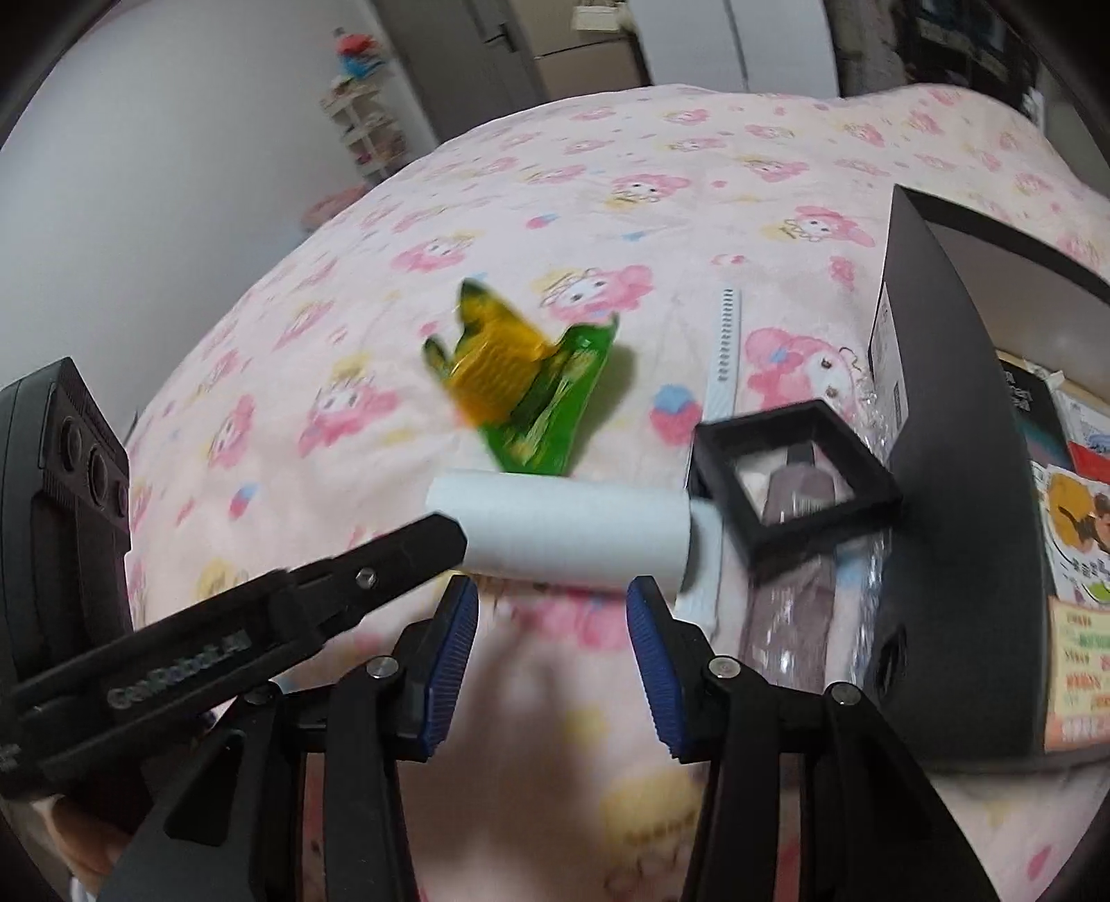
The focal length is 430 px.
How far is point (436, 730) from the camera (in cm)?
7.0
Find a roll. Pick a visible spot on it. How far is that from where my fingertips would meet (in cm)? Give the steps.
Where the fingertips would meet: at (551, 592), depth ≈ 12.9 cm
Roll: at (556, 531), depth ≈ 14.9 cm
Forward = object depth - fingertip depth = 14.9 - 12.9 = 2.0 cm
Right of the fingertips ≈ 0.2 cm
Down from the fingertips ≈ -1.7 cm
Straight-line distance = √(forward² + right² + down²) = √(2.0² + 0.2² + (-1.7)²) = 2.6 cm
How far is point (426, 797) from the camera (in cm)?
13.0
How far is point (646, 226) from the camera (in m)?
0.322
